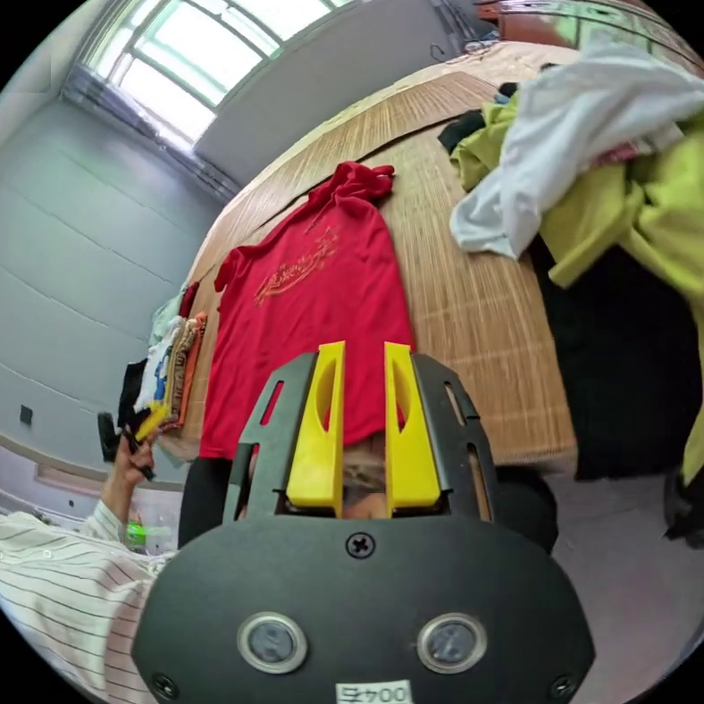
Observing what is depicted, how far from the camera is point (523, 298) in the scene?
0.793ft

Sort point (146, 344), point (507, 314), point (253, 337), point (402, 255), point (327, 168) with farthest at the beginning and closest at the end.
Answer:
point (146, 344)
point (327, 168)
point (253, 337)
point (402, 255)
point (507, 314)

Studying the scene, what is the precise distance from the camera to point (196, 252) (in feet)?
6.735

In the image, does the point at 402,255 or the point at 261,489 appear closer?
the point at 261,489

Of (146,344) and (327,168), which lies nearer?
(327,168)

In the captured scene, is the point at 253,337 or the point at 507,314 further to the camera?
the point at 253,337

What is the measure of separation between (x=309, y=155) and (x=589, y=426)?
50.79 inches

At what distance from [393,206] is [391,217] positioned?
0.106ft

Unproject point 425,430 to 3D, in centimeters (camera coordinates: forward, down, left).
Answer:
(7.6, 2.5, -2.4)

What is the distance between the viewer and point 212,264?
43.93 inches

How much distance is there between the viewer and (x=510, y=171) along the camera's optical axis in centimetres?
21.4

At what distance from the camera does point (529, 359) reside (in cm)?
21.8

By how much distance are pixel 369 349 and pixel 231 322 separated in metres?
0.466

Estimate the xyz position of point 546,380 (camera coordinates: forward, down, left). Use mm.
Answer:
(200, 27, -192)

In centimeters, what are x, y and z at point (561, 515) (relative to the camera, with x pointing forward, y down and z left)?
(45.0, 45.9, -58.3)

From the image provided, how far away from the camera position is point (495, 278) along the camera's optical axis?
27.2 centimetres

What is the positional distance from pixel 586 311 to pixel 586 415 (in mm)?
105

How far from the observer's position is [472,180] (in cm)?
32.0

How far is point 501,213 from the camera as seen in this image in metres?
0.254

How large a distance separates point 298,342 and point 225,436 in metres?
0.267

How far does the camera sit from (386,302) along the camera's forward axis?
351mm

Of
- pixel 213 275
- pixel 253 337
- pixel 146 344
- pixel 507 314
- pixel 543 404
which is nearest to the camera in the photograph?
pixel 543 404

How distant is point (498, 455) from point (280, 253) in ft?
2.133
